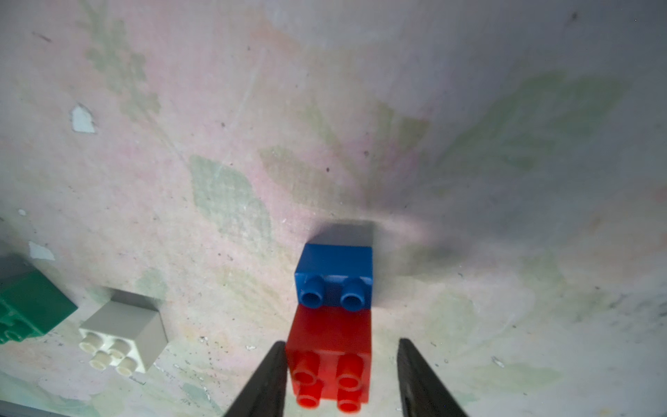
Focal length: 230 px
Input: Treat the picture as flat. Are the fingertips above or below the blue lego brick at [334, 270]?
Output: below
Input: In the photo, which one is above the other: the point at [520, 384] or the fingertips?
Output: the fingertips
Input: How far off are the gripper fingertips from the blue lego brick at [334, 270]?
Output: 29 millimeters
